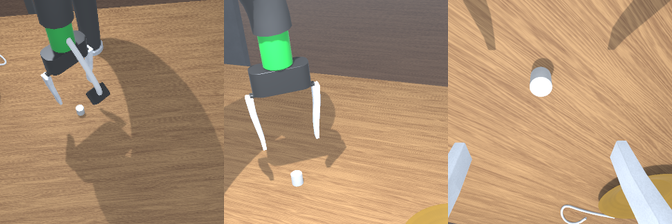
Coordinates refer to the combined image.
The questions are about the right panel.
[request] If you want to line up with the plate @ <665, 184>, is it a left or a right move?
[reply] right
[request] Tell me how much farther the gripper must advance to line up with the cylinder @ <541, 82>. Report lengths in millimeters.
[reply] 87
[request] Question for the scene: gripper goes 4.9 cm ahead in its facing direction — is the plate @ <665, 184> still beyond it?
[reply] Yes.
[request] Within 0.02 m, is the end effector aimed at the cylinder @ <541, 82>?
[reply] Yes.
